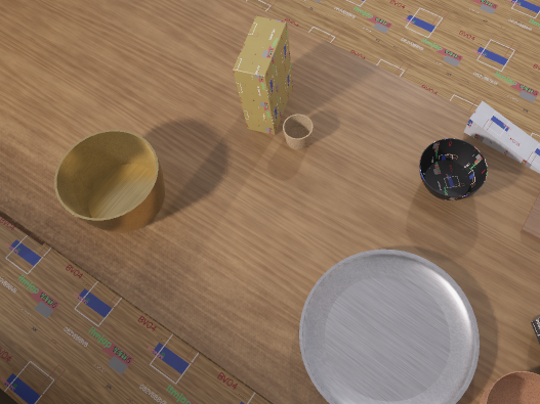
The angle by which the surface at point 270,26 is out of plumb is 90 degrees.
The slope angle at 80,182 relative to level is 78 degrees.
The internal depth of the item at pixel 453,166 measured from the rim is 4cm.
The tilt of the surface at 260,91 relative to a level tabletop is 90 degrees.
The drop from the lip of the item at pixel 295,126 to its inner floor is 3cm.
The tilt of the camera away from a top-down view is 26 degrees.
